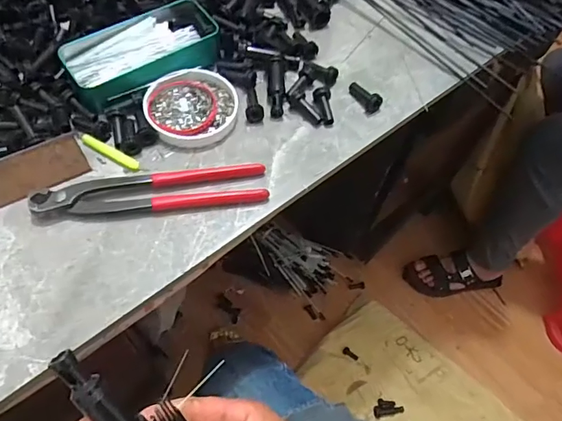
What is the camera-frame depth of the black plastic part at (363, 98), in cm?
47.0
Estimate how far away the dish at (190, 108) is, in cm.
44.8
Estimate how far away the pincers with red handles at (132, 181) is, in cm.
40.0
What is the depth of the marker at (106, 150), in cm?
42.3
